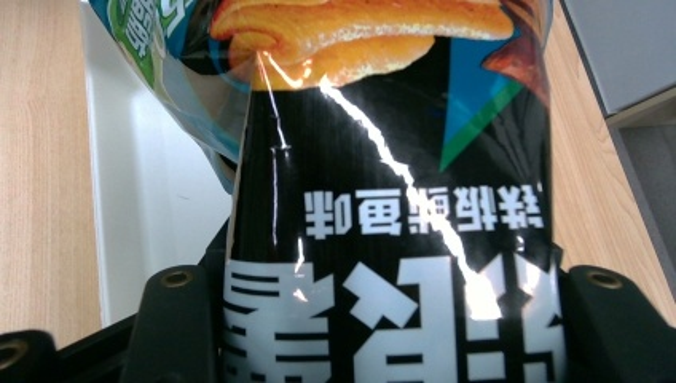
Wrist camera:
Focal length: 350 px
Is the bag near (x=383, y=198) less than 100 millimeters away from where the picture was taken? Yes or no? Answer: Yes.
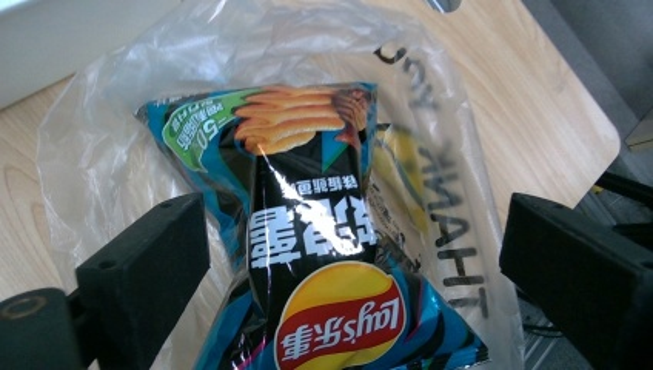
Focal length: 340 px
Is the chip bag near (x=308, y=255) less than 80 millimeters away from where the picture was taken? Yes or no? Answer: No.
